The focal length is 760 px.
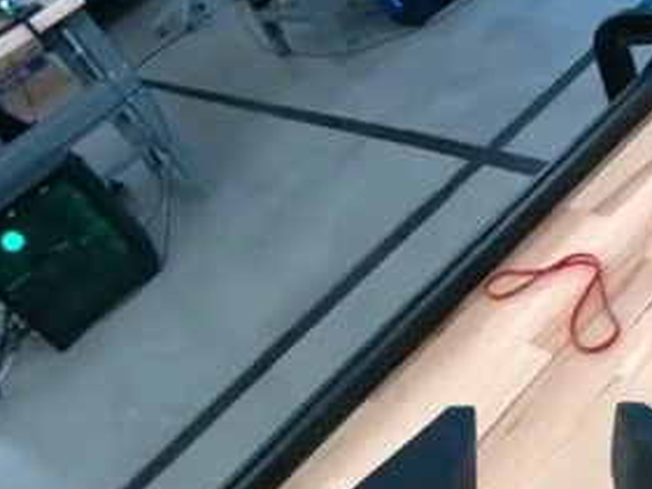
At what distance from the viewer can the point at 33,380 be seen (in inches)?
111.06

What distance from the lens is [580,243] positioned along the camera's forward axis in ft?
1.636

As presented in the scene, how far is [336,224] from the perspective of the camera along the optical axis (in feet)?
8.442

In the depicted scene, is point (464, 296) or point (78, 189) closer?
point (464, 296)

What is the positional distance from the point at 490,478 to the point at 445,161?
2.191 m

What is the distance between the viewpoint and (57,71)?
3.236 m

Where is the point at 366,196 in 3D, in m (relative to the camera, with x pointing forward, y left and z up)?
(2.612, -0.147, 0.159)

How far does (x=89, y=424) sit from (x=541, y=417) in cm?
221.5

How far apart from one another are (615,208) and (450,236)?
1673mm

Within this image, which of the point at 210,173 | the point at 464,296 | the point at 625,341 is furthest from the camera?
the point at 210,173

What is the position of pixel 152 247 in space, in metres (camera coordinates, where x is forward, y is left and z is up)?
(3.056, 0.634, -0.022)

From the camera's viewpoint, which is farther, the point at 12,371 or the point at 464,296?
the point at 12,371

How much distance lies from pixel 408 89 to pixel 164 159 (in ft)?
3.813

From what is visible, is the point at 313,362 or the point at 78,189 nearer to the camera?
the point at 313,362

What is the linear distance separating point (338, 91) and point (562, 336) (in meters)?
3.128

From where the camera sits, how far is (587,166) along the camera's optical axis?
1.818ft

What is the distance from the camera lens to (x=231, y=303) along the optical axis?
8.305 ft

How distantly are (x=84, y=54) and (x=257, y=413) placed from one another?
1739 millimetres

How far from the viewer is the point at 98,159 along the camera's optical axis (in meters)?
3.722

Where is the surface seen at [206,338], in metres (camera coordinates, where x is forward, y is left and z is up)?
(2.448, 0.358, -0.298)

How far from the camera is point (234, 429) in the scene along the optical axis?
200.4cm

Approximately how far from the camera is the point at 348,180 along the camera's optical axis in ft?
9.111

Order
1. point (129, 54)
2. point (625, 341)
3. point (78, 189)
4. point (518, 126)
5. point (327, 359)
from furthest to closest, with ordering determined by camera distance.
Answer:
point (129, 54)
point (78, 189)
point (518, 126)
point (327, 359)
point (625, 341)
